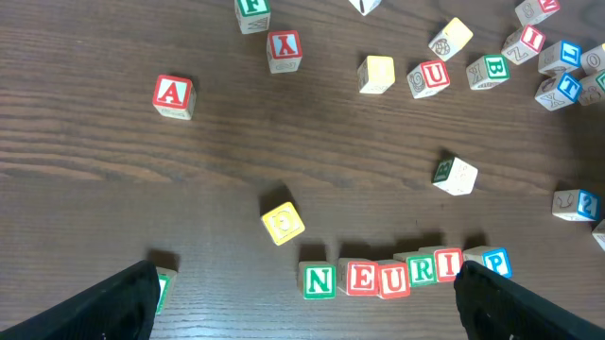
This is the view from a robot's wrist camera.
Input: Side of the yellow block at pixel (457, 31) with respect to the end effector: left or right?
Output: Right.
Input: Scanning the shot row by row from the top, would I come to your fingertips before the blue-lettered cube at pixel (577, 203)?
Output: No.
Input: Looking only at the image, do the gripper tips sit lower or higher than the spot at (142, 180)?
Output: Lower.
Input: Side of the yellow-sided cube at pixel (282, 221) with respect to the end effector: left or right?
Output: Left.
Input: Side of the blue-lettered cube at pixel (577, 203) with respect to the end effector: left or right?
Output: Right.
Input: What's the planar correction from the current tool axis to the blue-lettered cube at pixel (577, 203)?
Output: Right: 0.309 metres, down: 0.113 metres.
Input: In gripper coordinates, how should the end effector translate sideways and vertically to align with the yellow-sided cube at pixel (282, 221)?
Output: Left: 0.020 metres, down: 0.091 metres.
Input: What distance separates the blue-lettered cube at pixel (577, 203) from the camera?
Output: Around 0.344 metres.
